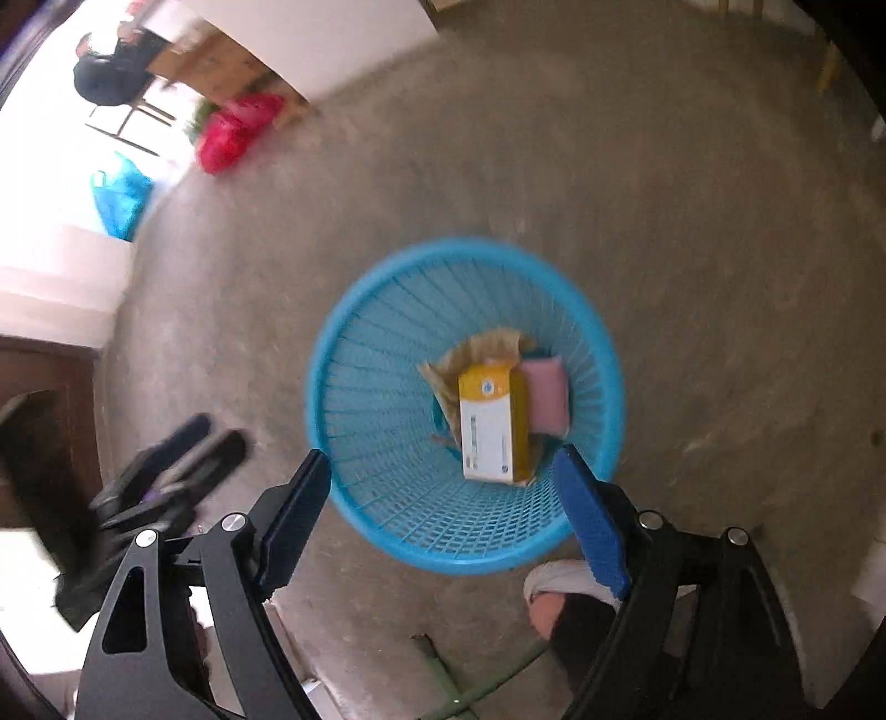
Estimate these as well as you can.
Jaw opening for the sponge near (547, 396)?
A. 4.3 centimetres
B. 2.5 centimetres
A.
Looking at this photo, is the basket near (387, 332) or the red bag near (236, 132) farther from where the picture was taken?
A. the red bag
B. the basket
A.
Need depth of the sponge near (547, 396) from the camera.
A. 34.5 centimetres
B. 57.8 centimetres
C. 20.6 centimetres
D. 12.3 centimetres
A.
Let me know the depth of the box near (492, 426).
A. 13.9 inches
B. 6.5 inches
A.
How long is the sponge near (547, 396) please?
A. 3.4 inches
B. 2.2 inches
A.
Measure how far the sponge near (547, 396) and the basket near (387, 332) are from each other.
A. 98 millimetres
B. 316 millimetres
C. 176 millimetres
C.
